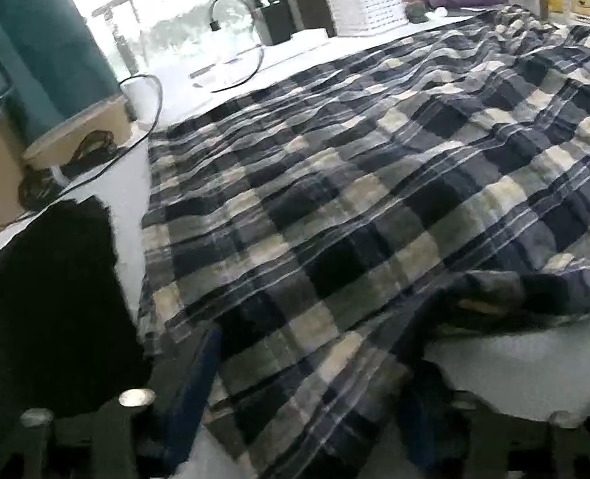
Measured from the camera, the closer of point (77, 394) and point (277, 40) is point (77, 394).
The estimated distance from point (277, 40) to point (470, 242) is 0.478 m.
The segment joining point (77, 394) and point (52, 77) has a length of 0.477 m.
The range from the camera to point (52, 77) is 0.391 m.
From the camera's viewpoint, the closer of point (535, 95) and point (567, 229) is point (567, 229).
Measured from the camera, point (470, 242) is 0.117 m away.
Judging by eye, point (309, 234) is 0.142 m from the camera.
distance from point (535, 95) to point (567, 229) is roughly 0.098 m
